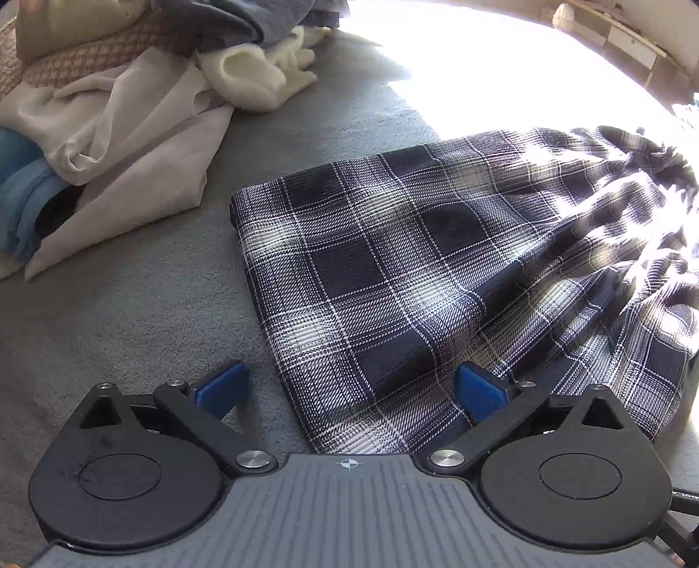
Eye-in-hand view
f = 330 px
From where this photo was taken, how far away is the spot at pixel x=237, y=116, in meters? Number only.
0.258
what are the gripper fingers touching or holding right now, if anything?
The right fingertip is pressed against the dark plaid fabric, but the jaws are open and not clamped on it.
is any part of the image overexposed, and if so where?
yes, toward the top right
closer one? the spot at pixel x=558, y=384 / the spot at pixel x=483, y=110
spot at pixel x=558, y=384
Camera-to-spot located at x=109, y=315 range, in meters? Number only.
0.161
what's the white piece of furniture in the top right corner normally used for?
working at or storing things
